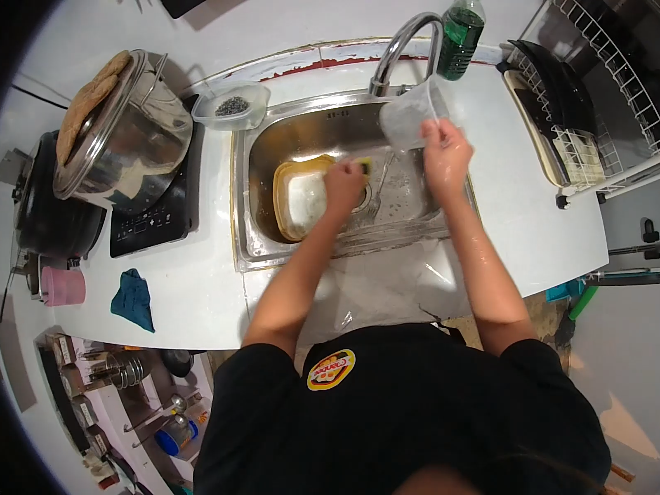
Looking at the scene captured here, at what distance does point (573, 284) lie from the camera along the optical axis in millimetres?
974

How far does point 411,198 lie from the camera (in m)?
0.616

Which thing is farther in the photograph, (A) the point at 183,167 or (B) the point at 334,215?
(A) the point at 183,167

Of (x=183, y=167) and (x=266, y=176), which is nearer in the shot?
(x=183, y=167)

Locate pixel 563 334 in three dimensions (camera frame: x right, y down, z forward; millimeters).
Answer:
(1462, 581, 1028)

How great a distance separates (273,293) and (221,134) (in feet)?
1.271

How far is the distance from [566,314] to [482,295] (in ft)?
5.186

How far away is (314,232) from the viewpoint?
1.258ft

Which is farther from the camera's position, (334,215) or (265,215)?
(265,215)

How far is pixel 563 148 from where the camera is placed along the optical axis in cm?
33.9

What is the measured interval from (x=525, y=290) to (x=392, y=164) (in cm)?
45.3

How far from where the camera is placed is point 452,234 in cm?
31.4

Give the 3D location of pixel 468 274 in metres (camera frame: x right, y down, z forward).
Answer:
(0.183, 0.038, 0.302)

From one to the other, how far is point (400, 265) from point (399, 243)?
0.040m

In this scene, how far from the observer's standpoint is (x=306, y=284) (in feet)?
1.191

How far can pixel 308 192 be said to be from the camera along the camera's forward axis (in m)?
0.636

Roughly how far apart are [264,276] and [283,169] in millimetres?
276

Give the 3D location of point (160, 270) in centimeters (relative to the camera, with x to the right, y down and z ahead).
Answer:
(-39.7, 5.3, 49.1)

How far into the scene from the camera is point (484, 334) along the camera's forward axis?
0.301m

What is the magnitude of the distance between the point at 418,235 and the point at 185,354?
1.382 metres

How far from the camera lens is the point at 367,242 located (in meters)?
0.444
